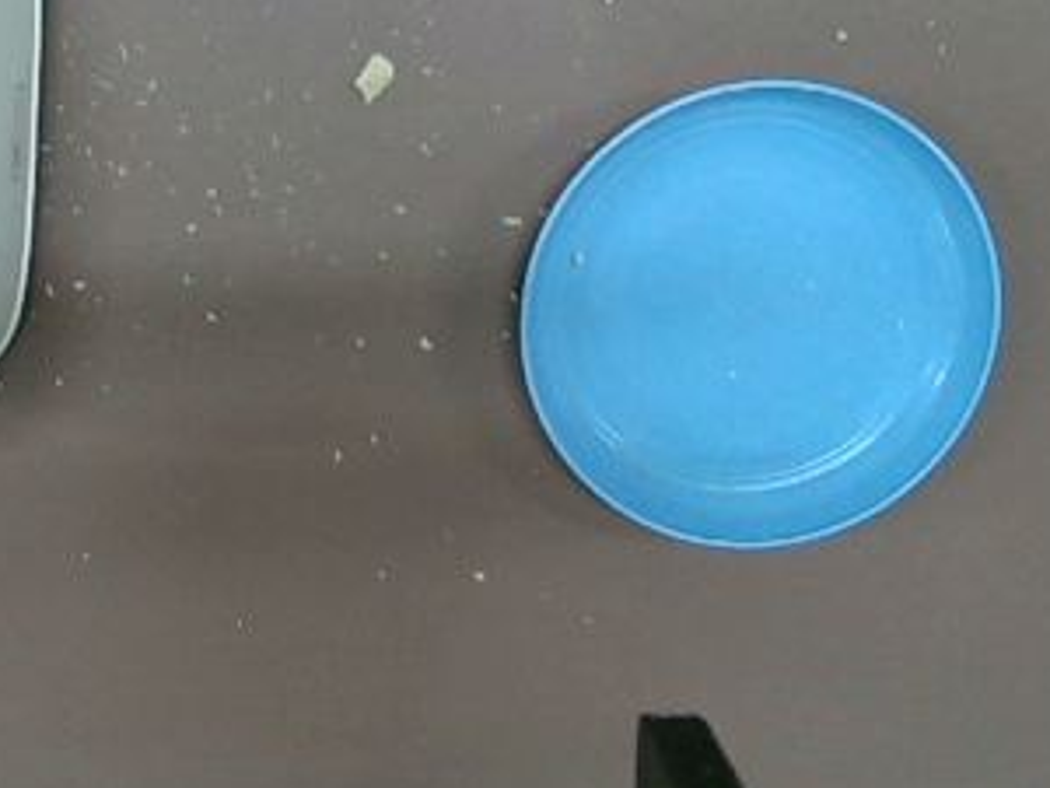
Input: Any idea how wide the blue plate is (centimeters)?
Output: 19.7
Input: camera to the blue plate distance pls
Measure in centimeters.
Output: 57.3
